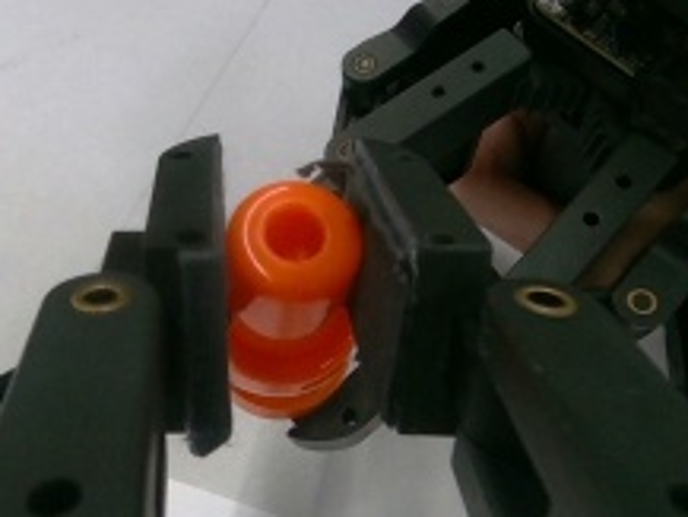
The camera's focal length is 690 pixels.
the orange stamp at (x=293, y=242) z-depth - 10cm
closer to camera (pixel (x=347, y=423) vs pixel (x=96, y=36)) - pixel (x=347, y=423)
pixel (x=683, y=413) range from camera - 6cm
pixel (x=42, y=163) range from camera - 25cm
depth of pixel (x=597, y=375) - 7cm
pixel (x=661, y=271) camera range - 14cm
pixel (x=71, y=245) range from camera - 23cm
